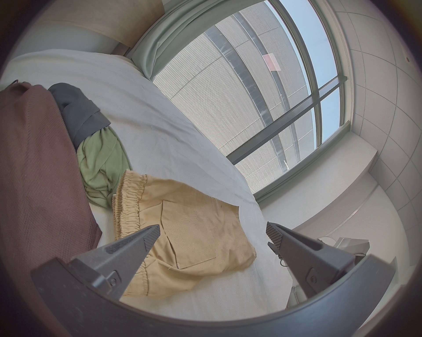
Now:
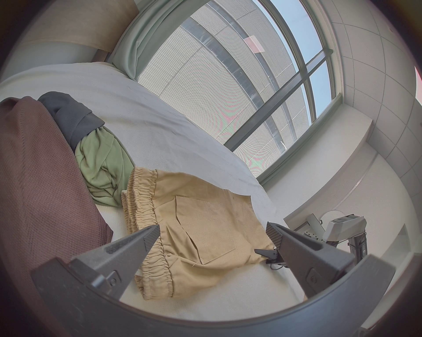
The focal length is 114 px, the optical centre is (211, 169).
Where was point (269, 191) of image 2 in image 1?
[265, 209]
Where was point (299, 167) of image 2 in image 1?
[299, 189]
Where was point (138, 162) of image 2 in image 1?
[137, 167]
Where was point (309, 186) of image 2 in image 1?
[305, 210]
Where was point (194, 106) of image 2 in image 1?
[203, 114]
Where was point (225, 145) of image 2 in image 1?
[227, 157]
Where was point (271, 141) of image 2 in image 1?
[274, 159]
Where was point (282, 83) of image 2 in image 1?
[293, 104]
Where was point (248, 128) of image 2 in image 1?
[253, 144]
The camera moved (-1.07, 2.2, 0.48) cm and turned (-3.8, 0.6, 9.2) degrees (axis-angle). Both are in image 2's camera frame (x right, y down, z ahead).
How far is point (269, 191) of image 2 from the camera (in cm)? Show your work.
Match in image 1: (265, 209)
Lens distortion: too large to triangulate
Estimated depth ≈ 193.5 cm
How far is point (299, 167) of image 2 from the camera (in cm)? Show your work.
Match in image 1: (299, 189)
Lens distortion: too large to triangulate
Estimated depth ≈ 165.9 cm
